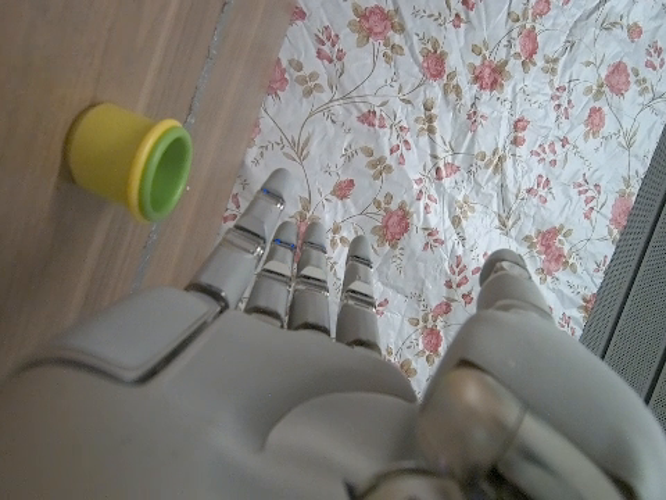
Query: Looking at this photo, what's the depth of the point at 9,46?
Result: 11.3 cm
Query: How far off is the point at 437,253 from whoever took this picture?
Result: 60.6 cm
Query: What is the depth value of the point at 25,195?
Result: 13.8 cm
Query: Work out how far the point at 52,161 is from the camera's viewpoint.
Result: 14.6 cm
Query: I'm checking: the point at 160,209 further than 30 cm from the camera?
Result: no
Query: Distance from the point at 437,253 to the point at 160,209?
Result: 52.6 cm
